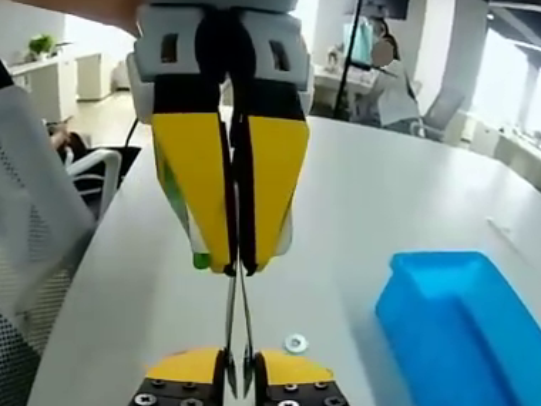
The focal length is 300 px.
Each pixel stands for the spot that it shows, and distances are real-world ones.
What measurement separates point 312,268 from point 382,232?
0.116 metres

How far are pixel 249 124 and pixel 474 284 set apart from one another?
261 mm

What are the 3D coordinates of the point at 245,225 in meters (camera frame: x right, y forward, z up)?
(-0.007, 0.086, -0.007)

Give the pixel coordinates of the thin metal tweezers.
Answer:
(247, 321)

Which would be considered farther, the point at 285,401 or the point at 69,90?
the point at 69,90

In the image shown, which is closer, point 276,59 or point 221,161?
point 221,161

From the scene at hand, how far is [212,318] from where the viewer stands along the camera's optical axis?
0.195m

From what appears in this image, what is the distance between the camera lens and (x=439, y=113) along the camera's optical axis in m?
1.985

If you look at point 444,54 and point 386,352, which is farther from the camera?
point 444,54

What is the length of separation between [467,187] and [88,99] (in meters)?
4.121

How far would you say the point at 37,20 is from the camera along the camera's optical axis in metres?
2.541

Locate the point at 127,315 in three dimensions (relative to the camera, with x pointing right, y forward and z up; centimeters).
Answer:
(-9.8, 18.0, -7.8)

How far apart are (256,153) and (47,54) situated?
3.780 metres

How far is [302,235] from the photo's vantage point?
29.9 centimetres

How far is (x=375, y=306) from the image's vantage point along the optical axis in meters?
0.229

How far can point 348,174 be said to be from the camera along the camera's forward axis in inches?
18.08

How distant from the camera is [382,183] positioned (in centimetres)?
45.7

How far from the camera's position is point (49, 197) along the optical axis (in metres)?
0.206
